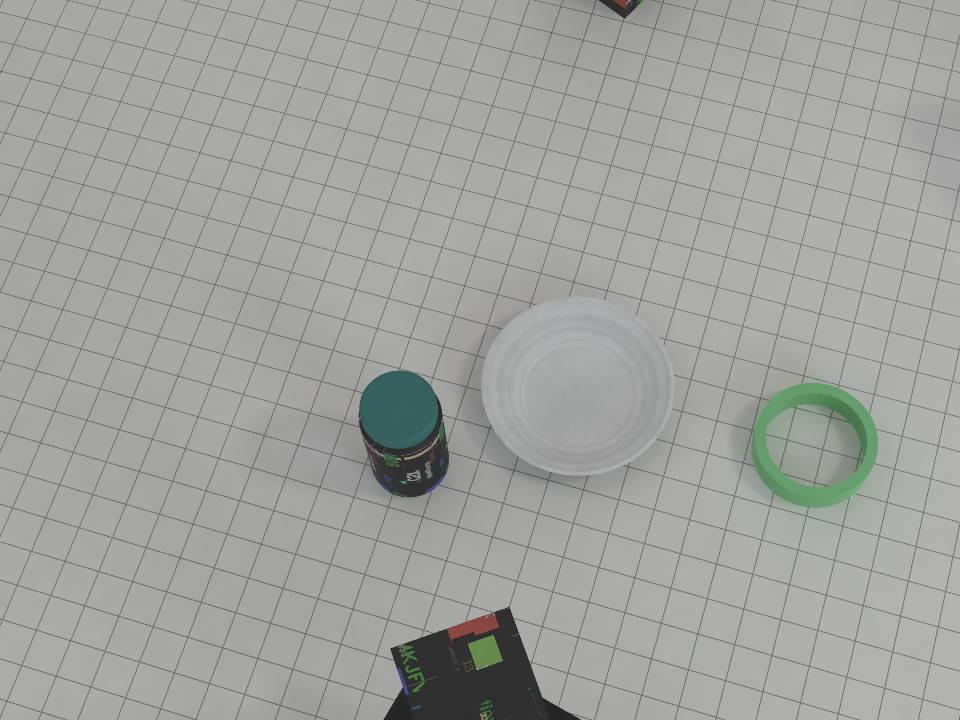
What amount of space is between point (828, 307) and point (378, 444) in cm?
39.0

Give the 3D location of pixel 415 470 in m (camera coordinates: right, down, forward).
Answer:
(-0.047, 0.081, 1.250)

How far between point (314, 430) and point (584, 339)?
0.224m

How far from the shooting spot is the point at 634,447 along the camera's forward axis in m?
1.298

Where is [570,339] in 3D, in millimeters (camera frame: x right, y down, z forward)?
(71, -16, 1349)

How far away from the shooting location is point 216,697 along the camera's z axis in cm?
125.5

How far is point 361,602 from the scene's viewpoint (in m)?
1.279

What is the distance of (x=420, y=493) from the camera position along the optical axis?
4.262ft

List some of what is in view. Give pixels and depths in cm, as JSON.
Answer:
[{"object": "jar", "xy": [404, 433], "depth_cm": 120.1}, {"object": "plate", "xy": [578, 386], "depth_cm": 133.6}]

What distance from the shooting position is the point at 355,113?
4.739 feet

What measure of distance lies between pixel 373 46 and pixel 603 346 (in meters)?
0.343

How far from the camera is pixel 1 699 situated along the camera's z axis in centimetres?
126.0

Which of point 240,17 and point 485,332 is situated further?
point 240,17

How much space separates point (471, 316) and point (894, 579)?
38.4 centimetres

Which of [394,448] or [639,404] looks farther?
[639,404]

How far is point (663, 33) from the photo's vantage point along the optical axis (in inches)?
57.64

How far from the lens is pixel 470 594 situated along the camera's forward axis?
4.194ft

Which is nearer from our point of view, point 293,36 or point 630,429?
point 630,429
